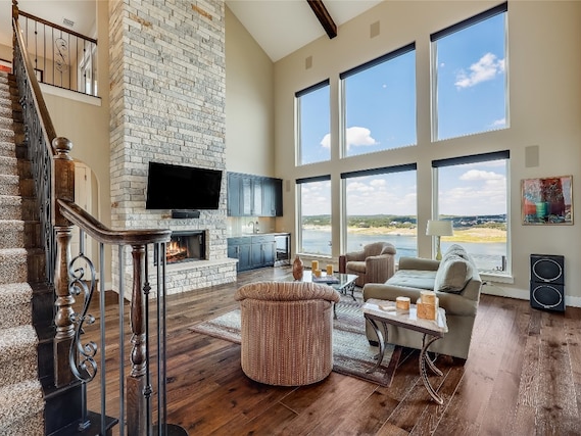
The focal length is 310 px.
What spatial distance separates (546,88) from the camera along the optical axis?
465 centimetres

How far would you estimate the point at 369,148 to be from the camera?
6899 mm

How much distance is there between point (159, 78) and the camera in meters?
5.51

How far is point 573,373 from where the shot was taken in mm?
2610

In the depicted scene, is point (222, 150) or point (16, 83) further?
point (222, 150)

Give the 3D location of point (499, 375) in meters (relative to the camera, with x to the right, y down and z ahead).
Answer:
(1.78, 1.34, 2.59)

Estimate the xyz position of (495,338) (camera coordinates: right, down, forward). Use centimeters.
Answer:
(228, 134, 338)

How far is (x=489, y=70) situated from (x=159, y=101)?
5.84 m

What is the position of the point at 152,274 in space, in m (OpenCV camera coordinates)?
(-2.35, 0.96, 5.21)

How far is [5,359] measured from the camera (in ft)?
4.46

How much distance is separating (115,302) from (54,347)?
12.2ft

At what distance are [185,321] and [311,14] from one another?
7.17m

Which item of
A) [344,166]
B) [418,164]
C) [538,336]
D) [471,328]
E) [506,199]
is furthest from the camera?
[344,166]

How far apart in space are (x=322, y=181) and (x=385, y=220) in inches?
76.7

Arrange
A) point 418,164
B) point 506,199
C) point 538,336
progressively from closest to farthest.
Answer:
1. point 538,336
2. point 506,199
3. point 418,164

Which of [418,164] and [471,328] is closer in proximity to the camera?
[471,328]

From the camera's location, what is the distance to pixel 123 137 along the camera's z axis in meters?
5.10

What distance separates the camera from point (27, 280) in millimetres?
1800

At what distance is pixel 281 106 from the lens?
8554 mm

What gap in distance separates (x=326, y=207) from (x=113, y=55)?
5.33m

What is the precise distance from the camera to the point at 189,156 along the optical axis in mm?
5893

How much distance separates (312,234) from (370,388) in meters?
5.71

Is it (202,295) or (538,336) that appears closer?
(538,336)
